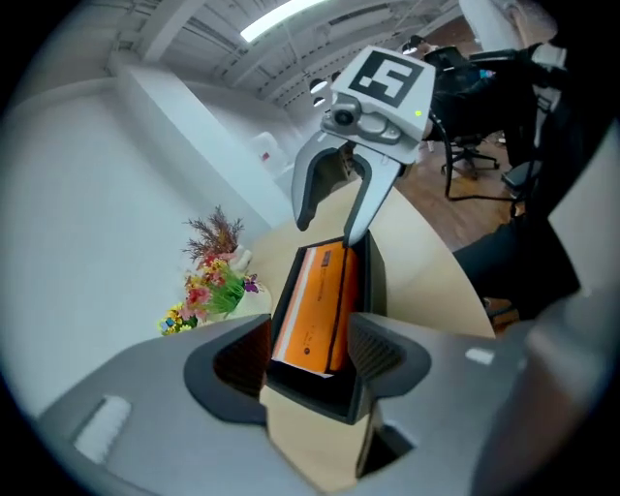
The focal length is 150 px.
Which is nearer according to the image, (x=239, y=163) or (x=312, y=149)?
(x=312, y=149)

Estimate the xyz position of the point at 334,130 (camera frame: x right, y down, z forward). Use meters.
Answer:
(0.026, -0.119, 0.125)

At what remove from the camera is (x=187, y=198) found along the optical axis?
0.768m

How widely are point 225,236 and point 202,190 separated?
61.6 centimetres

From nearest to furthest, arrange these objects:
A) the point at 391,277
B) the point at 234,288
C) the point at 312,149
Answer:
the point at 312,149 < the point at 391,277 < the point at 234,288

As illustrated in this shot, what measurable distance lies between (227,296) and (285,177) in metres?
1.427

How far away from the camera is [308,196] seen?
15.0 centimetres

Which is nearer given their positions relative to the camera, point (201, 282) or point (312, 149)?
point (312, 149)

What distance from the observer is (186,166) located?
2.345 feet

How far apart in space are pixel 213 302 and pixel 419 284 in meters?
0.370

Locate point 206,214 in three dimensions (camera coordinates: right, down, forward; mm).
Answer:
(-688, -212, 855)

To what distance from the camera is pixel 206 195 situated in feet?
2.783

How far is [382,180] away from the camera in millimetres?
118

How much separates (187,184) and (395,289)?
1.232 m

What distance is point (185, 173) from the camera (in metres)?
0.746

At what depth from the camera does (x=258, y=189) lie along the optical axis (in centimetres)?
102.1

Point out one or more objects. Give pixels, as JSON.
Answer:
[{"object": "small green light", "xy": [418, 113]}]

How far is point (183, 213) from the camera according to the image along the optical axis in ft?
2.373
